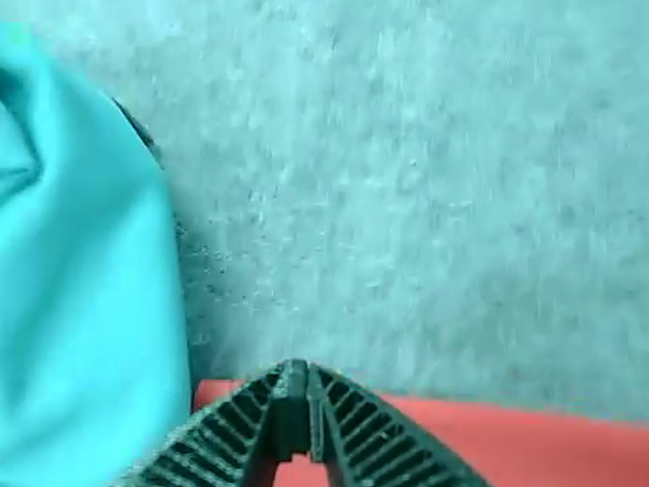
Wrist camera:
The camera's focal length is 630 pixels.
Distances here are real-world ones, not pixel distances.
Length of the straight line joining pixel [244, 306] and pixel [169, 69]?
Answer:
Approximately 9.0 cm
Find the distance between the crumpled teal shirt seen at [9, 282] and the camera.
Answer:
Approximately 16.7 cm
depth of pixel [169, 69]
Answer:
Approximately 23.1 cm
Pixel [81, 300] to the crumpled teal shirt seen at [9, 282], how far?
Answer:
Approximately 1.9 cm
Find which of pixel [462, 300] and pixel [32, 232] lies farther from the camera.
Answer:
Pixel [462, 300]
